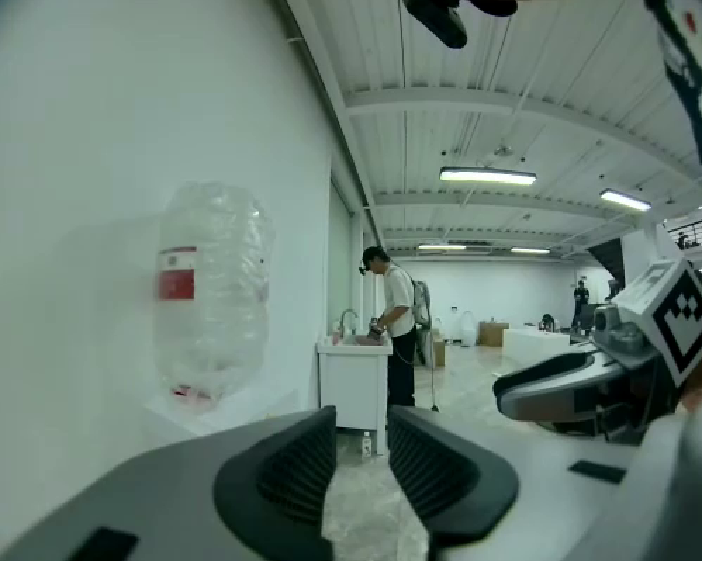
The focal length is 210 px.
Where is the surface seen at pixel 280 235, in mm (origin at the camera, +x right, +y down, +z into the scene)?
(-348, -227, 1031)

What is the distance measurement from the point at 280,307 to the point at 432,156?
8.105ft

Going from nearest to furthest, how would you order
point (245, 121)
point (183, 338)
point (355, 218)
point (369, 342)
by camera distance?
point (183, 338) → point (245, 121) → point (369, 342) → point (355, 218)

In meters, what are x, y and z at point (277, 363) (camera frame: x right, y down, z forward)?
(-0.352, 0.390, 0.937)

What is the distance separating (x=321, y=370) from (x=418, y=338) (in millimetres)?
962

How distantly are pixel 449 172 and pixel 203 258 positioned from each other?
2.448 meters

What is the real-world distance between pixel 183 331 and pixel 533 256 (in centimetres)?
609.0

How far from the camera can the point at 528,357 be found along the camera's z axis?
280.5 centimetres

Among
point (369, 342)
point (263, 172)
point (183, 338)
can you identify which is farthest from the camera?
point (369, 342)

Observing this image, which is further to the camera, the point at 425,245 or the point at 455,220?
the point at 425,245

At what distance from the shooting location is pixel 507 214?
329.8 centimetres

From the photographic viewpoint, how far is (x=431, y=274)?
461.8 cm

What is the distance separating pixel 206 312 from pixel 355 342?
4.134 feet

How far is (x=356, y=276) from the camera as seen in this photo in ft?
10.509

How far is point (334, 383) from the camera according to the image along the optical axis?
4.424 feet

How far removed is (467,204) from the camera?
2992 millimetres

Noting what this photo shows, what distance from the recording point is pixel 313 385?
128.5cm

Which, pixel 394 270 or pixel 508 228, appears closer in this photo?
pixel 394 270

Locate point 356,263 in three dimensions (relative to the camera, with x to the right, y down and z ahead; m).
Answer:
(0.084, -0.258, 3.226)

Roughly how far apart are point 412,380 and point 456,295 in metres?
3.325

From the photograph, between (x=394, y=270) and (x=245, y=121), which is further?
(x=394, y=270)

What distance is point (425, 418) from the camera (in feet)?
0.263

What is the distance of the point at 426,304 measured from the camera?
175.7 centimetres
